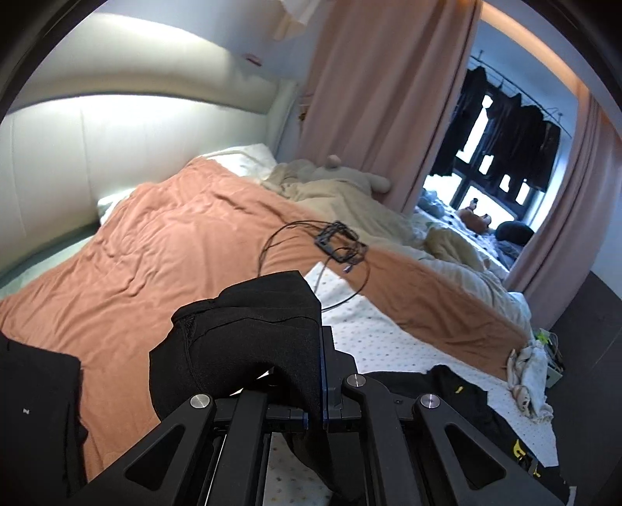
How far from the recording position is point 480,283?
77.4 centimetres

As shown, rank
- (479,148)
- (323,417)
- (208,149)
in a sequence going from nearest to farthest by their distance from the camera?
(323,417), (208,149), (479,148)

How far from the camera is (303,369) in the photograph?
8.0cm

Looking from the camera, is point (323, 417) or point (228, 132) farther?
point (228, 132)

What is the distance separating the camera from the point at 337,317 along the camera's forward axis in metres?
0.614

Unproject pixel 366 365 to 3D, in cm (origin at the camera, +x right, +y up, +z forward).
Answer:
(12.4, -22.2, 52.5)

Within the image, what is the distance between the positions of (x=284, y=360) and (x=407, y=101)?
1.486 meters

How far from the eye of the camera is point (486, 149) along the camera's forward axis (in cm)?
155.2

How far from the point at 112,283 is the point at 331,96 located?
1449mm

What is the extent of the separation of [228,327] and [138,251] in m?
0.540

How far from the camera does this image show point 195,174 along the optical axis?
0.728 meters

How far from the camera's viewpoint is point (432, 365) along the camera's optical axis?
585mm

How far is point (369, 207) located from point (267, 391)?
1021 mm

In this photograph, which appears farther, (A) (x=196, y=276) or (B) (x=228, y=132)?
(B) (x=228, y=132)

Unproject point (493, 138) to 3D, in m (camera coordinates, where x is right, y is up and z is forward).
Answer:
(1.559, 1.144, 1.382)

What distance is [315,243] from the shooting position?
694 mm

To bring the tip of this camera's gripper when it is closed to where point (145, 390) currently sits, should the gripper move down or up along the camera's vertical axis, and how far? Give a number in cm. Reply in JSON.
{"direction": "down", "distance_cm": 16.1}

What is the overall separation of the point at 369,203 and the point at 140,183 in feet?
3.015

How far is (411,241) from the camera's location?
106.3 centimetres

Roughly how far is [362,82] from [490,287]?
50.86 inches

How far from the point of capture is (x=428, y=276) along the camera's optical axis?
723 mm

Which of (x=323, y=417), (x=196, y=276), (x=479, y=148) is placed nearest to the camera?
(x=323, y=417)

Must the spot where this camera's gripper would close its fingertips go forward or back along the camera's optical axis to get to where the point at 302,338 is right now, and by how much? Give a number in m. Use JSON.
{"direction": "back", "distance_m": 0.038}

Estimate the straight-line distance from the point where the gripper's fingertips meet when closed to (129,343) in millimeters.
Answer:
409

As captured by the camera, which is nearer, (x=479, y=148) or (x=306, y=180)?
(x=306, y=180)

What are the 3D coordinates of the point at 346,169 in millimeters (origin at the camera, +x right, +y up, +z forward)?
(198, 591, 1308)

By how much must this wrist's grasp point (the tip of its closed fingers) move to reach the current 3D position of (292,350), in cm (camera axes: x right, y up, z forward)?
(-0.7, 0.5, -4.4)
